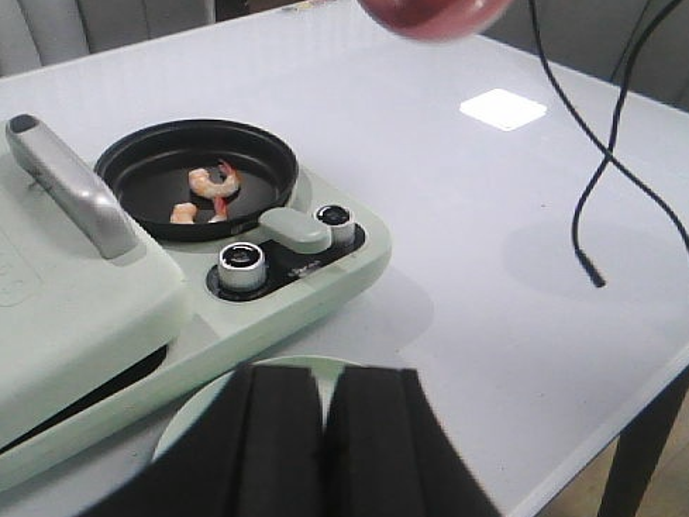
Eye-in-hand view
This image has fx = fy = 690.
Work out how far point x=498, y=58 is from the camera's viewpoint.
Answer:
Point x=498, y=58 is at a depth of 0.993 m.
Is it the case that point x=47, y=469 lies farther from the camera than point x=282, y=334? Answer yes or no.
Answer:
No.
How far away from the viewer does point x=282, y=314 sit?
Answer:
From the look of it, point x=282, y=314 is 0.481 m from the camera.
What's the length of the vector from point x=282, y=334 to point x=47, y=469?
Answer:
The Euclidean distance from point x=282, y=334 to point x=47, y=469 measures 0.173 m.
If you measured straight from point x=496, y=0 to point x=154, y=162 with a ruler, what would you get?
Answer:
A string stretched from point x=496, y=0 to point x=154, y=162 would measure 0.322 m.
